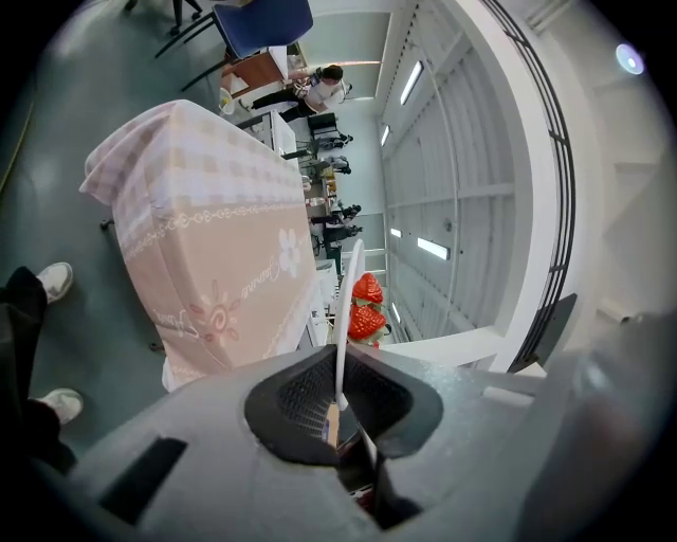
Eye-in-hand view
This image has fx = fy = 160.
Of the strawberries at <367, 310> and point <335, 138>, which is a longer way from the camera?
point <335, 138>
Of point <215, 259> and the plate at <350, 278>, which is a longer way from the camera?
point <215, 259>
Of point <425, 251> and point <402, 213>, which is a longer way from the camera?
point <402, 213>
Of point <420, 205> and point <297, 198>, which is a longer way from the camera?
point <420, 205>
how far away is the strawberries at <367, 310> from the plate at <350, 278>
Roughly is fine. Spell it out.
five centimetres
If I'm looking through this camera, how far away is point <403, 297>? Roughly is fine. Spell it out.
five hundred twelve centimetres
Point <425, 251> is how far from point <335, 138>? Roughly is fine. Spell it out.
four hundred twenty-two centimetres
